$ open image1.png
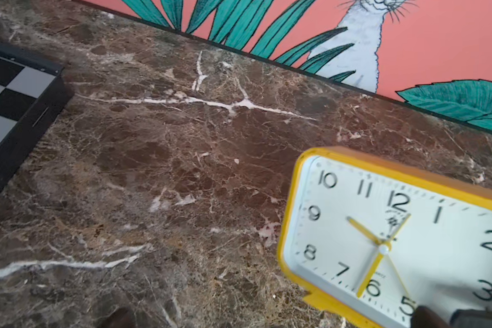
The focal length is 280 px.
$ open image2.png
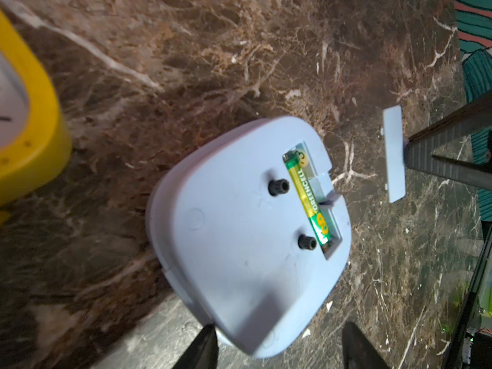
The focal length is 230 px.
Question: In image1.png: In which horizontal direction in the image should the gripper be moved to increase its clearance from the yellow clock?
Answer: left

